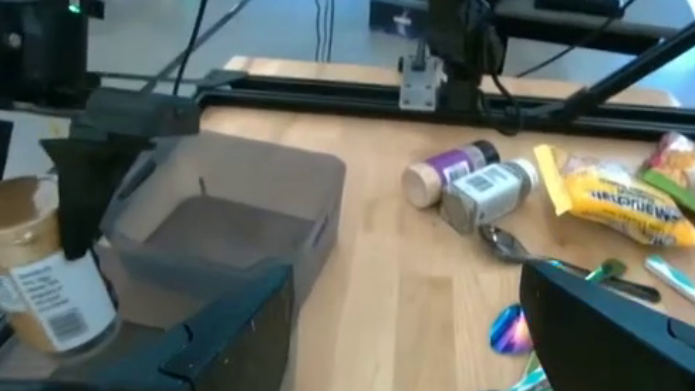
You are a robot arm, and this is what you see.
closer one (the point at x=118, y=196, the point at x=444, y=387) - The point at x=444, y=387
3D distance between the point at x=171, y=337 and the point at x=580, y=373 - 0.070 m
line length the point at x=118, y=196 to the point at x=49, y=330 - 0.169 m
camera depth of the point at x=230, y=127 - 0.631 m
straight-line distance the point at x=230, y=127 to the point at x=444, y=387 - 0.441 m
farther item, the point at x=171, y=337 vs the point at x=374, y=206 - The point at x=374, y=206
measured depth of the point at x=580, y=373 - 0.081 m
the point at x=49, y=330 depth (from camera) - 0.270 m
